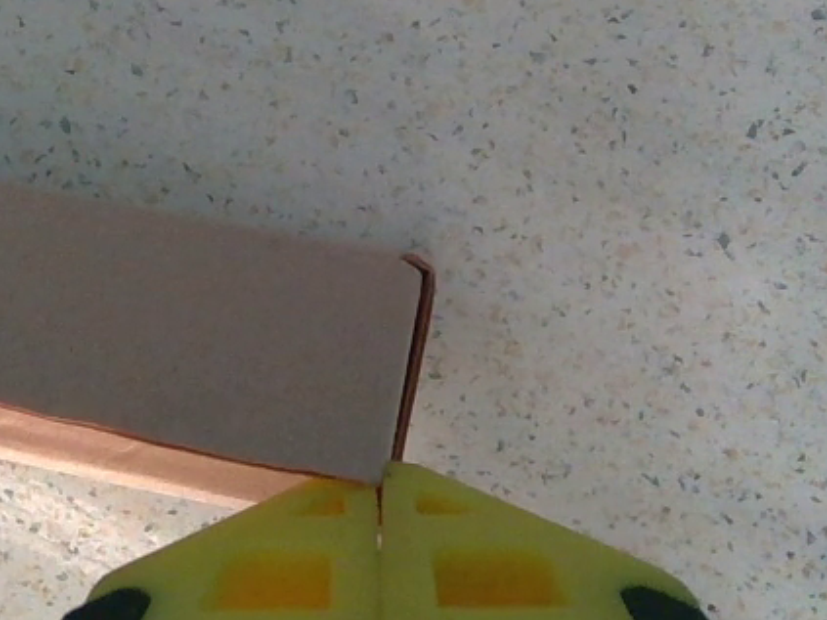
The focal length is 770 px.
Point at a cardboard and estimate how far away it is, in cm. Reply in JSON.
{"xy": [143, 349], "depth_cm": 10.2}
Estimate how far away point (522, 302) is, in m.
0.21
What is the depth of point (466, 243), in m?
0.21
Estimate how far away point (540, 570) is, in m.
0.07
